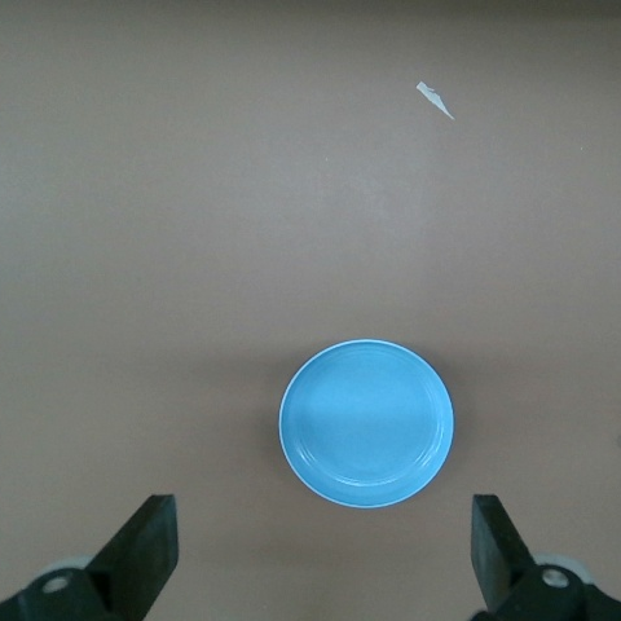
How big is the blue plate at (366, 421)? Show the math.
True span ≈ 19.7 cm
Edge pixels: (280, 424), (453, 424)
Span in pixels = 453 - 280 = 173 px
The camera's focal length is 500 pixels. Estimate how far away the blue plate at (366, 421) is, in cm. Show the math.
Distance = focal length * true span / span in pixels = 500 * 19.7 / 173 = 56.9 cm
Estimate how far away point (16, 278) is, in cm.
57.0
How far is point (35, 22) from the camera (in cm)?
53.9
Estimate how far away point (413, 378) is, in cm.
57.8
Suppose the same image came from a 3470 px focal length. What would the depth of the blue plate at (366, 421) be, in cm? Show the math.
Distance = focal length * true span / span in pixels = 3470 * 19.7 / 173 = 395.1 cm
